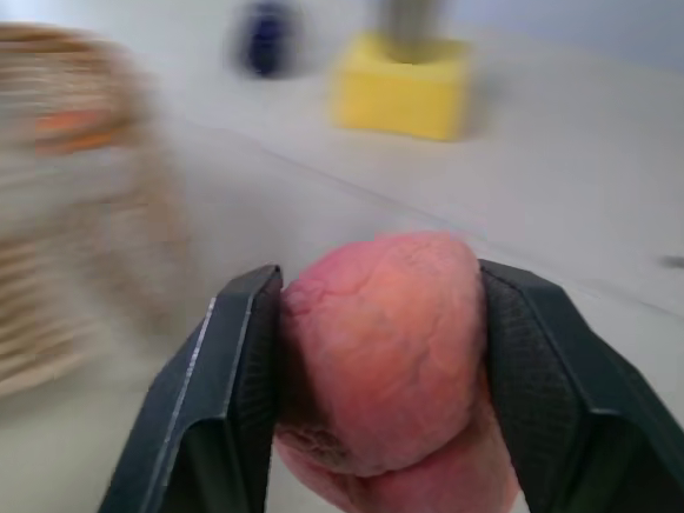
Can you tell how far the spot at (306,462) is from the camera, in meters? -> 0.088m.
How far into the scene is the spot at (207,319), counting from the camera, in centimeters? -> 7.0cm.
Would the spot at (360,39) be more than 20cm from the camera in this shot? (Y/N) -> Y.
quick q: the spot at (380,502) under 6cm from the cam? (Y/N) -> N.
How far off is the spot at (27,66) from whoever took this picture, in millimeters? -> 262mm.
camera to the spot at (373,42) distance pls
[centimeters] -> 37.4cm.
